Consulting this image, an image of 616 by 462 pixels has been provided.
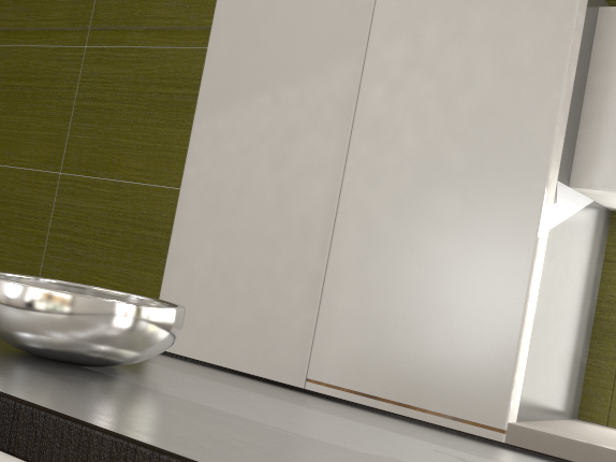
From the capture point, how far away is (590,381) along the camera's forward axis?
246cm

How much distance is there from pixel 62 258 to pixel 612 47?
1.71m

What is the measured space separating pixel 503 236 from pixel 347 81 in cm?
60

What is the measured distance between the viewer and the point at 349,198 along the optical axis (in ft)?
7.85

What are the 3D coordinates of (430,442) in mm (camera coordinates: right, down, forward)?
(162, 278, 1261)

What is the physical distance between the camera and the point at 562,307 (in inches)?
89.8

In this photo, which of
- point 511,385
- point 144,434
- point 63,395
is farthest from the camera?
point 511,385

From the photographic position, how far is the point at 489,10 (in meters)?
2.25

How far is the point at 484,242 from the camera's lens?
7.12ft

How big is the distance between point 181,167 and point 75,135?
478mm

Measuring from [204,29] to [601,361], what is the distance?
142 cm

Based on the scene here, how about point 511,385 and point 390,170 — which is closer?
point 511,385

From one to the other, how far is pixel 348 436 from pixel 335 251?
1236mm

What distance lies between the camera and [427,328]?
2219 millimetres

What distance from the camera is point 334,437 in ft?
3.75

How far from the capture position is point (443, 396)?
7.13ft

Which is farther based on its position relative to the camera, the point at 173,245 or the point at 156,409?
the point at 173,245

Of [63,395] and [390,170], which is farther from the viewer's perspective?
[390,170]

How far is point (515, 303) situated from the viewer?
211 cm

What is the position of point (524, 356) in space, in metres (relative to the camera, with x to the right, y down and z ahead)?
(0.48, 0.28, 2.11)

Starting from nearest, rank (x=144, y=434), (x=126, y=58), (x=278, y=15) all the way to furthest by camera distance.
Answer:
(x=144, y=434), (x=278, y=15), (x=126, y=58)

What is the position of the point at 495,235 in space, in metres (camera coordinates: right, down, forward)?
(0.42, 0.01, 2.16)

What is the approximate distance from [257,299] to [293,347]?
0.57ft
